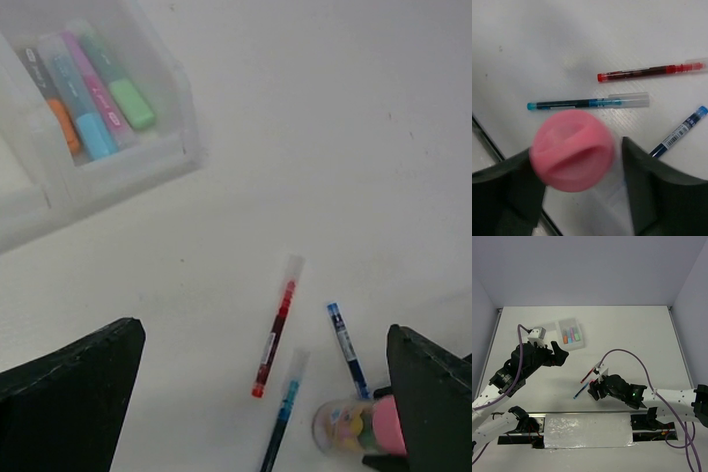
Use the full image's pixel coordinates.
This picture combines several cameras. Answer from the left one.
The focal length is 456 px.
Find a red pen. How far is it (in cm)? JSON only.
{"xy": [275, 339], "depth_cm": 41.3}
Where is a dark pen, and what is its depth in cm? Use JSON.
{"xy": [347, 347], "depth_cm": 43.9}
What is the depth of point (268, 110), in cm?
48.6
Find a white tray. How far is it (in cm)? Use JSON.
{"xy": [130, 174], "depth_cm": 37.0}
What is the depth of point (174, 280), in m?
0.394
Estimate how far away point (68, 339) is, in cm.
34.7
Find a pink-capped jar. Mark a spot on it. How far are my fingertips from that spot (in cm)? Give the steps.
Where the fingertips would meet: at (261, 333), depth ≈ 14.9 cm
Pink-capped jar: at (340, 426), depth ≈ 36.6 cm
Forward = object depth - fingertip depth = 36.6 - 14.9 = 21.7 cm
Right of the fingertips ≈ 5.5 cm
Down from the fingertips ≈ 10.0 cm
Straight-line distance = √(forward² + right² + down²) = √(21.7² + 5.5² + 10.0²) = 24.5 cm
